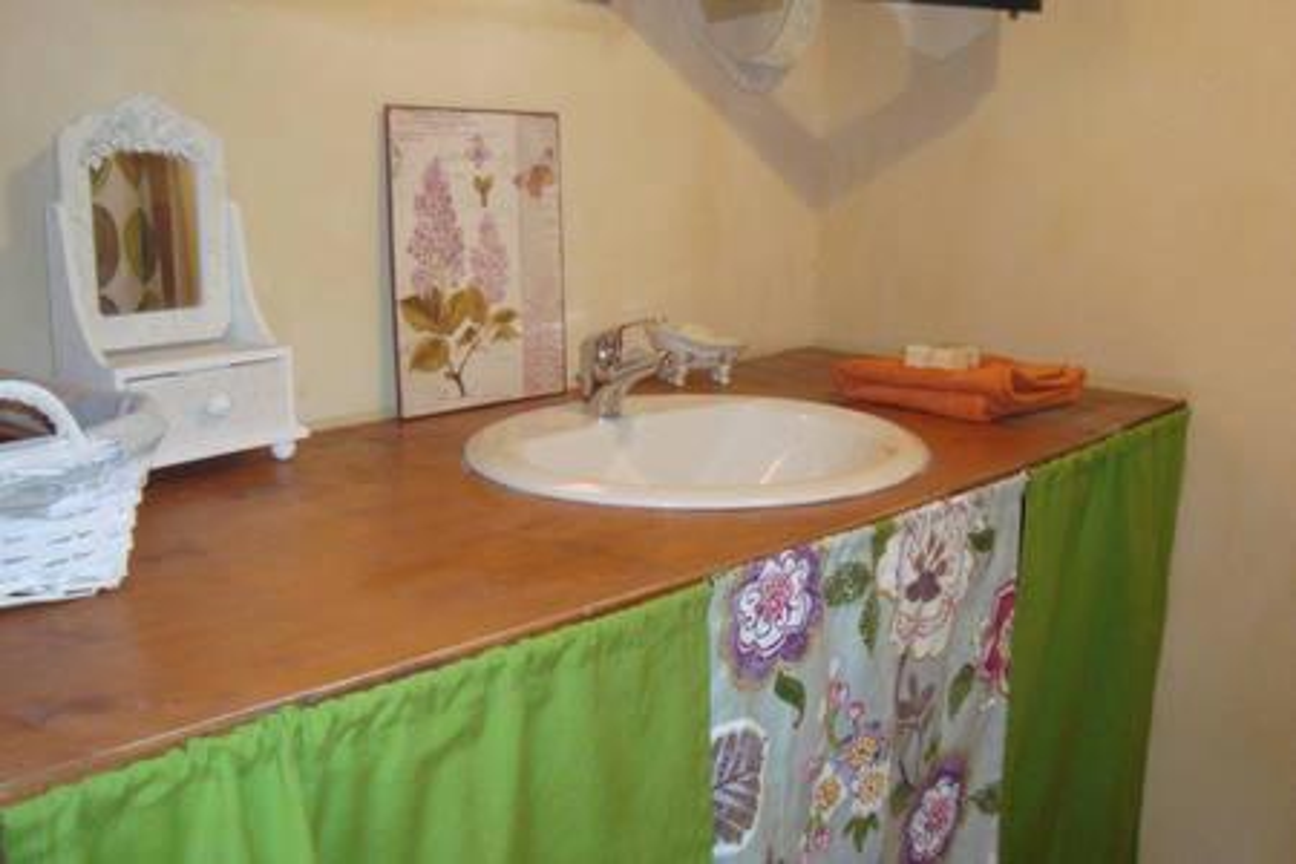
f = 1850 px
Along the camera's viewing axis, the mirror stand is 1.85 m out.
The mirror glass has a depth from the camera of 1.83 m.
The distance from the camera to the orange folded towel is 2.09 m.
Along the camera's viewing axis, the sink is 2.15 m out.
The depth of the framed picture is 2.10 m.
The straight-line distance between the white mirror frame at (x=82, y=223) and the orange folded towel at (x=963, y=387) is 0.97 m.
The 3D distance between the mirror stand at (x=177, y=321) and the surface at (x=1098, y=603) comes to 1.07 m.
